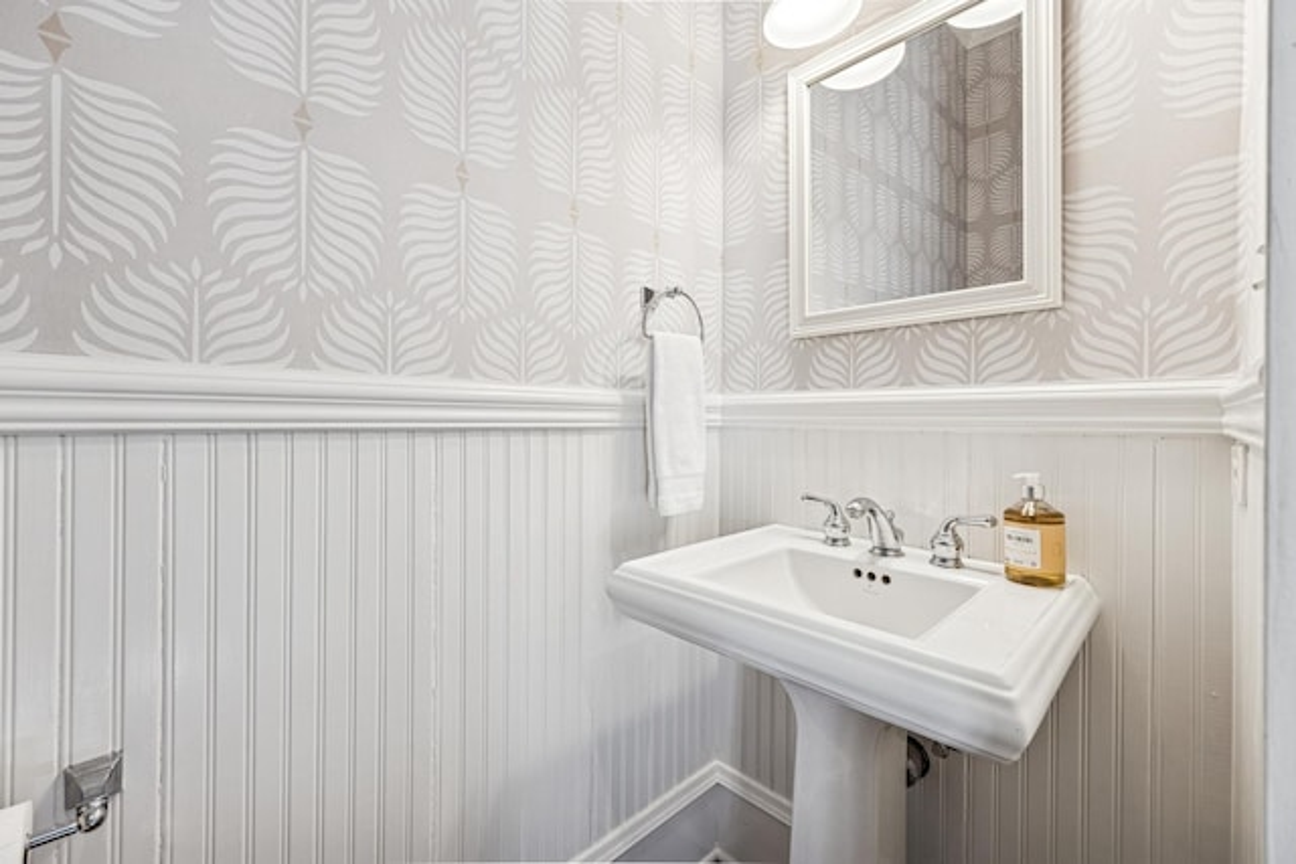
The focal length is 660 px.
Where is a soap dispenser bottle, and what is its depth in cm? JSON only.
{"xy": [1035, 537], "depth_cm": 100.1}
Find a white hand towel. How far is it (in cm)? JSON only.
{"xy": [677, 425], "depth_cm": 135.1}
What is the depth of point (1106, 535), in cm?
103.9
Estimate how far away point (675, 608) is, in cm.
96.4
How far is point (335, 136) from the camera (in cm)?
97.1
